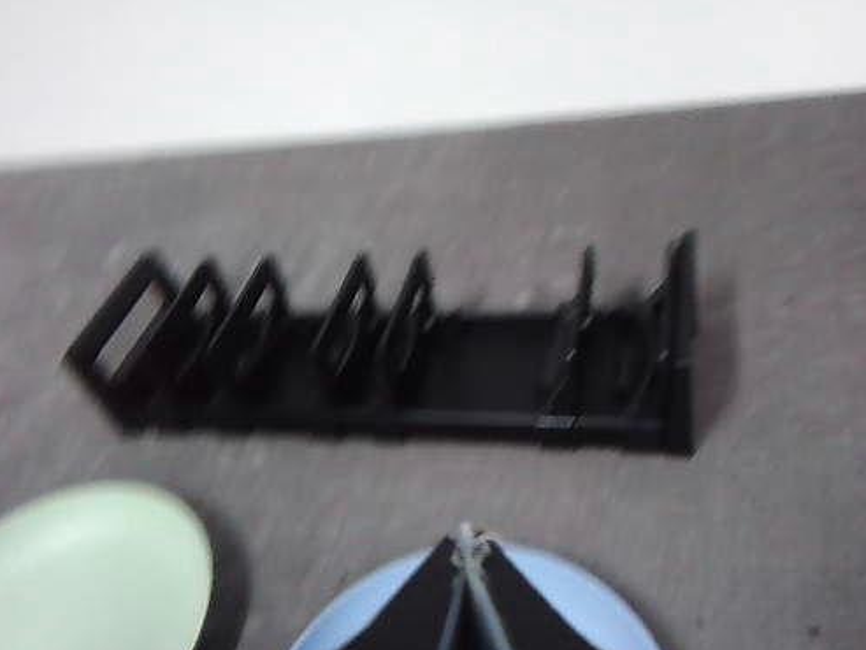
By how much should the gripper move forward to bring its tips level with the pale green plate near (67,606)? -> approx. 29.7 cm
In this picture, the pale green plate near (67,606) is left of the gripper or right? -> left
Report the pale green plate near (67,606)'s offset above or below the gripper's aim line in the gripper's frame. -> 21.5 cm down
